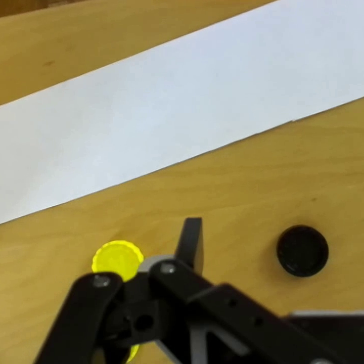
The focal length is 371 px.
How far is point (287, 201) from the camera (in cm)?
23.3
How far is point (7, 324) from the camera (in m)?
0.241
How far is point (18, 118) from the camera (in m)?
0.240
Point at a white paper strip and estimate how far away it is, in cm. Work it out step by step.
Position in the image: (192, 101)
Edge pixels: (197, 31), (236, 141)
Apparent size = sqrt((236 - 197)^2 + (141 - 31)^2) = 117 px
Real size: about 7.4 cm
Depth = focal length * real size / apparent size = 371 * 7.4 / 117 = 23.5 cm
